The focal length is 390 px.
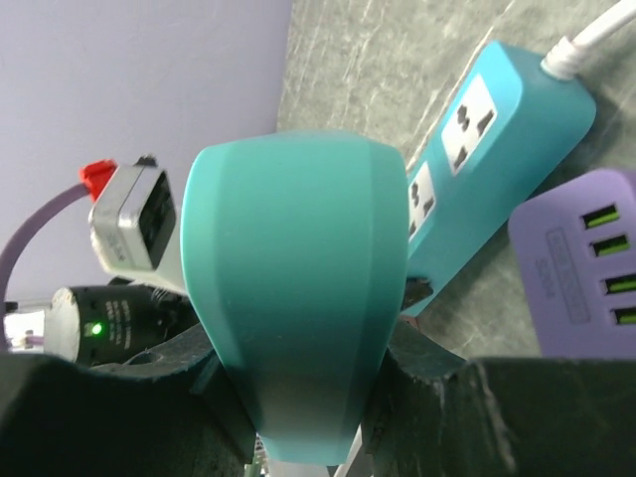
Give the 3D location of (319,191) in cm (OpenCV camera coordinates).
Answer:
(-0.1, -0.8, 6.6)

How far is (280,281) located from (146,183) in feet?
0.506

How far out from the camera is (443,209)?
17.7 cm

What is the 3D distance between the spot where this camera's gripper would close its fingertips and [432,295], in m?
0.103

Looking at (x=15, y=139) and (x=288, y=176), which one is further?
(x=15, y=139)

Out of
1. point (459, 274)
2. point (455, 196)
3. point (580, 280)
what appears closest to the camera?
point (580, 280)

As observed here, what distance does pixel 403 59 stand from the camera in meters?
0.275

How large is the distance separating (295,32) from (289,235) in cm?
51.1

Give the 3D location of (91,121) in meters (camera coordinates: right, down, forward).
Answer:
(-0.344, -0.168, 0.569)

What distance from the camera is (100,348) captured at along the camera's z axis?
0.742ft

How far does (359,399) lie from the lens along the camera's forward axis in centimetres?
9.3

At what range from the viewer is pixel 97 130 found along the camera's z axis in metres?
0.580

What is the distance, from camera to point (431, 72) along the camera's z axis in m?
0.247

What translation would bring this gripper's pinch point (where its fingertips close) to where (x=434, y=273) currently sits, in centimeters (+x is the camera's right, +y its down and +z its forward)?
(6.4, 0.2, 6.1)

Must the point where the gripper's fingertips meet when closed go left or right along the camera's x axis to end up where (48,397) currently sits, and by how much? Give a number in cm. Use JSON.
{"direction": "left", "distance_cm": 2.0}

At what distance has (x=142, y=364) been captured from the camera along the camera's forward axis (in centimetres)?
7.0

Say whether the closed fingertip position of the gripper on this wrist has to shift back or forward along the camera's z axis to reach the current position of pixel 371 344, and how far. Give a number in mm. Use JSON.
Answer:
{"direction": "back", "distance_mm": 75}

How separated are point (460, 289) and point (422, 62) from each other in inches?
5.84

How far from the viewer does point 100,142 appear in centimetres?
59.1

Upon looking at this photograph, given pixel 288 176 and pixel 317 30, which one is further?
pixel 317 30

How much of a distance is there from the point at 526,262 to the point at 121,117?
60.4cm

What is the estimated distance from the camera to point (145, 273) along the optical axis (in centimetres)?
20.1

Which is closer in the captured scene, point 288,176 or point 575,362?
point 575,362

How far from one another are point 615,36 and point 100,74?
59.3cm

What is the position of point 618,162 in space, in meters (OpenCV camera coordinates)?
(0.110, -0.028, 0.146)

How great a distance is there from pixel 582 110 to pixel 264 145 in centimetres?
13.0

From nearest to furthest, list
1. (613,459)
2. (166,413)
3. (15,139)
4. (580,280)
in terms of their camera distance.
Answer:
(613,459) → (166,413) → (580,280) → (15,139)
